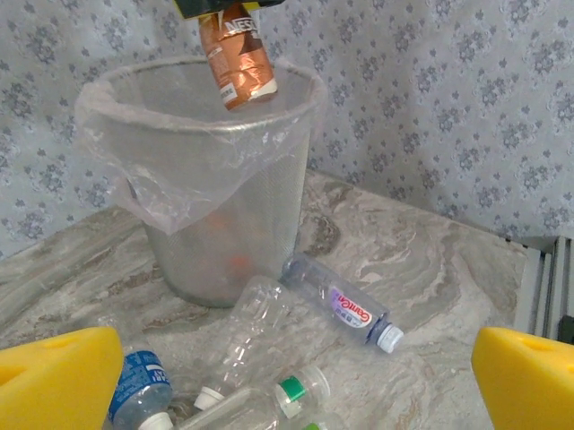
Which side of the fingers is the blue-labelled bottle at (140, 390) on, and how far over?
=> 15.1 centimetres to the left
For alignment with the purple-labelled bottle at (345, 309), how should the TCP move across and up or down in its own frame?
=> 6.4 centimetres to the right, then 22.7 centimetres down
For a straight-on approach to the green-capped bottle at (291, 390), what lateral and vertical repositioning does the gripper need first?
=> 0.3 centimetres to the left, then 24.3 centimetres down
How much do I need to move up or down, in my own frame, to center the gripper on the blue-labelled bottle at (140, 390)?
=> 22.9 centimetres down
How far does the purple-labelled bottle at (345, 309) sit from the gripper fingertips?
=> 36.7 centimetres
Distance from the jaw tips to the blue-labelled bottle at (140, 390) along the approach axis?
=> 16.3 centimetres
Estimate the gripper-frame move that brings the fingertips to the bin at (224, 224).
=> 8.0 centimetres to the left, then 11.0 centimetres down, then 28.7 centimetres forward
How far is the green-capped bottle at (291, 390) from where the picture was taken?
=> 35.7 centimetres
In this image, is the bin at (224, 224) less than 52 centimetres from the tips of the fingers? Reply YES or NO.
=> YES
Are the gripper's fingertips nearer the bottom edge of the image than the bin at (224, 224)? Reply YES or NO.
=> YES
